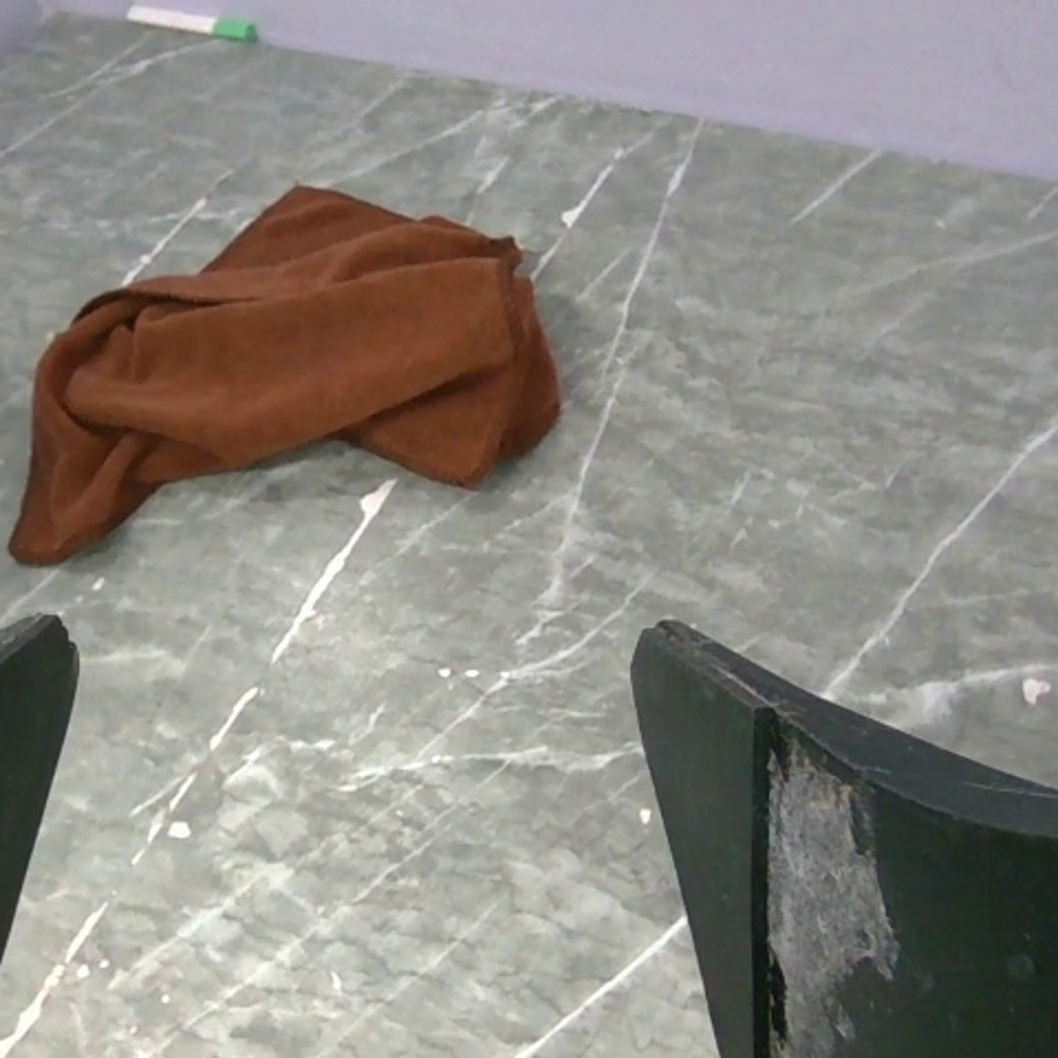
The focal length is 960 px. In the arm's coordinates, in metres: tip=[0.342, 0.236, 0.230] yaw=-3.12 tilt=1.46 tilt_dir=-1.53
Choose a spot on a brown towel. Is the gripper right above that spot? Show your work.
Brown towel: at (347, 331)
Where the gripper would land: (517, 929)
Error right in the picture ≈ -0.052 m
Error up in the picture ≈ 0.245 m
Picture right, in the arm's axes = (cos(yaw), sin(yaw)) = (cos(-3.12), sin(-3.12)) = (-1.000, -0.022)
Picture up, in the arm's axes = (-sin(yaw), cos(yaw)) = (0.022, -1.000)
Move = error right × picture right + error up × picture up = -0.052 × (-1.000, -0.022) + 0.245 × (0.022, -1.000) = (0.057, -0.244) m
Target = tip + move = (0.342, 0.236) + (0.057, -0.244) = (0.399, -0.008) m
Distance to move = √(0.057² + (-0.244)²) = 0.251 m
Lined up (within 0.02 m)? 0.251 ≥ 0.02, so no
